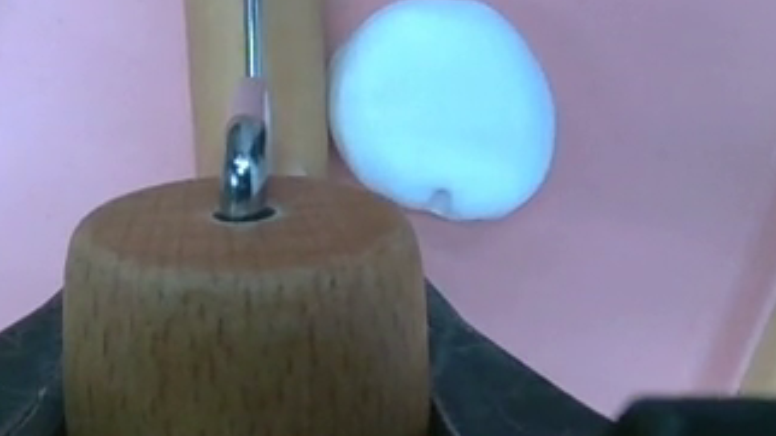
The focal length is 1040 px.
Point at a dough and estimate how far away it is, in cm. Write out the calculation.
Position in the image: (439, 85)
Endpoints: (331, 108), (553, 108)
Size in the image = 553 - 331 = 222 px
Physical size ~ 5.2 cm
Distance from the camera = focal length * physical size / size in the image = 1040 * 5.2 / 222 = 24.4 cm
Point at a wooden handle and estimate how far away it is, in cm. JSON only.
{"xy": [242, 326], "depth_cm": 7.9}
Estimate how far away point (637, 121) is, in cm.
26.1
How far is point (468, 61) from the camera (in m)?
0.237
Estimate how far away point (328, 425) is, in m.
0.081
